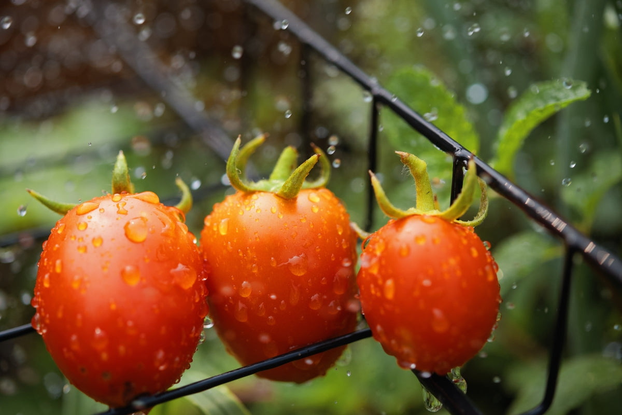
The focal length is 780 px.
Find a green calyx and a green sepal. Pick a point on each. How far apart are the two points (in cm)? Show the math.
Green calyx: pixel (117, 189), depth ≈ 14.1 cm
Green sepal: pixel (52, 203), depth ≈ 13.7 cm
Offset in the image plane ≈ 1.1 cm
Depth offset = 14.1 - 13.7 = 0.4 cm
Total distance = √(offset in the image plane² + depth offset²) = √(1.1² + 0.4²) = 1.2 cm
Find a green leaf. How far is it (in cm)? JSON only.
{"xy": [434, 111], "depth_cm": 17.2}
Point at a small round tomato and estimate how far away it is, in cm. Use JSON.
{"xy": [120, 296], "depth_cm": 12.5}
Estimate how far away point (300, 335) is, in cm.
14.2
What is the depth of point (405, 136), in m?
0.174
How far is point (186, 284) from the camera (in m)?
0.132
